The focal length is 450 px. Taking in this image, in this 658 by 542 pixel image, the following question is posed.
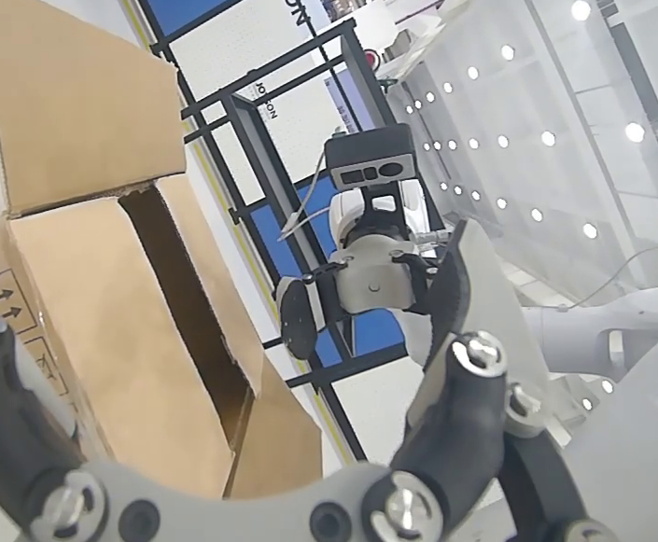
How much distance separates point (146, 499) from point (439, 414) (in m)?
0.05

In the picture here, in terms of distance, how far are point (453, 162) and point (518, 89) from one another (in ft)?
4.36

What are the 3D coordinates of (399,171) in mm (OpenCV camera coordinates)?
(53, -76, 348)

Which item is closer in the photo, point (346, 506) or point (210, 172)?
point (346, 506)

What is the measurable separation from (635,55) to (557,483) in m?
5.24

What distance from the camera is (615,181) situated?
5.08m

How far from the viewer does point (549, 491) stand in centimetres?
8.6

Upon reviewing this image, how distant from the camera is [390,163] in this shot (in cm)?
34.1

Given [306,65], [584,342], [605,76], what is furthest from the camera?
[605,76]

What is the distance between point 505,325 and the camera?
4.01 inches

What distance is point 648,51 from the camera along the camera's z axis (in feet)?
13.21

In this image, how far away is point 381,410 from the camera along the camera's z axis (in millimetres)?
3627

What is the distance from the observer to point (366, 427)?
12.036 ft

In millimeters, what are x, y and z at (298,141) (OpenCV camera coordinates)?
(-213, -941, 3208)

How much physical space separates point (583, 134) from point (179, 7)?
430.6cm

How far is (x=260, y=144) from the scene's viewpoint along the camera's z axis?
50.34 inches

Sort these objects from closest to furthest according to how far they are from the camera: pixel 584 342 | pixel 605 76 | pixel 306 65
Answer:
pixel 584 342 < pixel 306 65 < pixel 605 76

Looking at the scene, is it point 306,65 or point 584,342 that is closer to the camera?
point 584,342

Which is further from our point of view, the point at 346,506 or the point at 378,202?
the point at 378,202

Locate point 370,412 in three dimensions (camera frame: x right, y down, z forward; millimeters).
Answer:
(293, 1056, 3635)

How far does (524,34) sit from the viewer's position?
16.211 feet

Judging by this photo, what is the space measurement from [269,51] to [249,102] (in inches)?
84.35

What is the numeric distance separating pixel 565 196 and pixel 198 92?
4.53 metres
